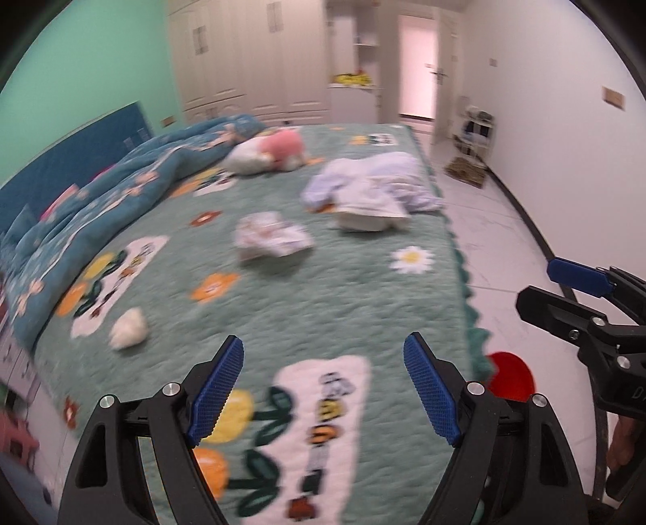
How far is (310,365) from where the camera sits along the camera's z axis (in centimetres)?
28.4

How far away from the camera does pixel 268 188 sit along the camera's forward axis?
2.138 feet

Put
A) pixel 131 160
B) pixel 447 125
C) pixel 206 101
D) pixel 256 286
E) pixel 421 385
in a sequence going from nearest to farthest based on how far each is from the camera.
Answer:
pixel 421 385 → pixel 256 286 → pixel 131 160 → pixel 206 101 → pixel 447 125

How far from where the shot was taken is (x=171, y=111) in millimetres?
1817

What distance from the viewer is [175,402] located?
0.066m

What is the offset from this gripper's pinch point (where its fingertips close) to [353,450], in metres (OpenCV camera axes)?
(0.032, 0.136, 0.072)

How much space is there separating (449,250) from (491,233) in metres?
1.255

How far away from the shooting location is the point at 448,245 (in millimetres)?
415

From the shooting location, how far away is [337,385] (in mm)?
260

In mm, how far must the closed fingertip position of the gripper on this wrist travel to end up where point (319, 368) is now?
165

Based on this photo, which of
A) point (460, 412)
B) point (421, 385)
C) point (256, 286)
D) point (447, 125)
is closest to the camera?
point (460, 412)

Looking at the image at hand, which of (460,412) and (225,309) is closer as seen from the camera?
(460,412)

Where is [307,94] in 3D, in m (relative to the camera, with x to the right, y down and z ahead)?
(-0.127, -1.619, 1.757)

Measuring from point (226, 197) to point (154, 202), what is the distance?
0.338 m

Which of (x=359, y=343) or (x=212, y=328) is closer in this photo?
(x=359, y=343)

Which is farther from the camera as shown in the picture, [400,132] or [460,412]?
[400,132]

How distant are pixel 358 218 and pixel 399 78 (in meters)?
3.614

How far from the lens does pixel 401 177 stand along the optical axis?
19.15 inches

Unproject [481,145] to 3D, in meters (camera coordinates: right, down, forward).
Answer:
(1.611, -1.343, 1.861)

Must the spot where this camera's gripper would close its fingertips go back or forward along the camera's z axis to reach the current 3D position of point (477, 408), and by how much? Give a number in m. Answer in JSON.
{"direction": "back", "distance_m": 0.069}

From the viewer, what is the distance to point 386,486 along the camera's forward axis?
167mm

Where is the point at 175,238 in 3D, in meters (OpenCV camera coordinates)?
(-0.357, -0.096, 0.527)

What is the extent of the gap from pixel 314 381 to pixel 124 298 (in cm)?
42.4

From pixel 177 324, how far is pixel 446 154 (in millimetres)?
3025

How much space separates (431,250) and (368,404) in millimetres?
279

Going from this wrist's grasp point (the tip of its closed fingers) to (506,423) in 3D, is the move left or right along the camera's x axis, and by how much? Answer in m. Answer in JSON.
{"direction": "right", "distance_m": 0.062}

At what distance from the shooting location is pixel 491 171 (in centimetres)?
191.8
